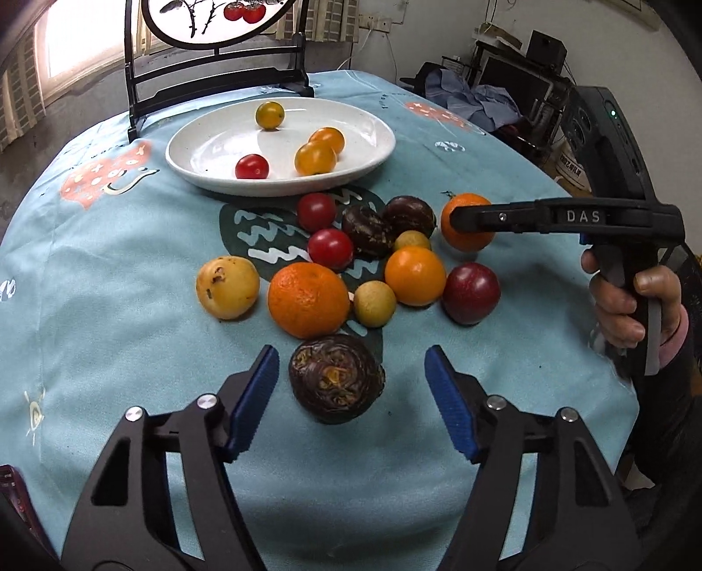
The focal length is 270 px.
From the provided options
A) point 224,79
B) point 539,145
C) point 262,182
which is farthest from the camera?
point 539,145

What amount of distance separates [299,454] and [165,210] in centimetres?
22.1

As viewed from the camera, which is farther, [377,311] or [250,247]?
[250,247]

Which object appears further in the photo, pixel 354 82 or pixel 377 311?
pixel 354 82

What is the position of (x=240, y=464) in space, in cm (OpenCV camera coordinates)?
(-5.4, 9.0, 10.0)

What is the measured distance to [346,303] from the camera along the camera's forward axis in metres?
0.146

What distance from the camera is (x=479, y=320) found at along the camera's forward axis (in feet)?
0.515

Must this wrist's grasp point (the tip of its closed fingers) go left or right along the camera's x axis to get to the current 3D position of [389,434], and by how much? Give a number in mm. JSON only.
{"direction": "right", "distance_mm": 20}

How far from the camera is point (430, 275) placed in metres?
0.156

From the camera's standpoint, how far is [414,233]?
0.613 ft

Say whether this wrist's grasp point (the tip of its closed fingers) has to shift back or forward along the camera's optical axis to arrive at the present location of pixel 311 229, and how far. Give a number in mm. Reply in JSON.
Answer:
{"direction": "forward", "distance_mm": 66}

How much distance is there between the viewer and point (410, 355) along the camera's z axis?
152 millimetres

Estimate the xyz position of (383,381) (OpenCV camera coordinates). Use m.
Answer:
(0.016, 0.051, 0.126)

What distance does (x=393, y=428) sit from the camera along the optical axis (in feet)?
0.404

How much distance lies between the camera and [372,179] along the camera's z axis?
266mm

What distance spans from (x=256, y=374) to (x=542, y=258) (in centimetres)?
27.2

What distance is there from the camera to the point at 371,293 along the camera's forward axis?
0.152 meters

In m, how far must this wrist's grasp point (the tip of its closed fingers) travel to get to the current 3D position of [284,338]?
0.042

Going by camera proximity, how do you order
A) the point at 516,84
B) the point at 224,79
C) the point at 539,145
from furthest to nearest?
1. the point at 516,84
2. the point at 539,145
3. the point at 224,79

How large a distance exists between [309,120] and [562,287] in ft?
1.225

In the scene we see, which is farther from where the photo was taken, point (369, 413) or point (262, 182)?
point (262, 182)

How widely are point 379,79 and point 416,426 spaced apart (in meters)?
0.789

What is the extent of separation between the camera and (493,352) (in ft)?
0.513

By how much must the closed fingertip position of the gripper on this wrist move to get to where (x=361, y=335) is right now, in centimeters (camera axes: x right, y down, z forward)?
(0.6, -0.2, 2.5)

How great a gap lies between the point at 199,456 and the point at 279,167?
0.832ft

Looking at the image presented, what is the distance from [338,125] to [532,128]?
106.5 centimetres

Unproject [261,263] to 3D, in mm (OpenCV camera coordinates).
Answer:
(-62, -11, 180)
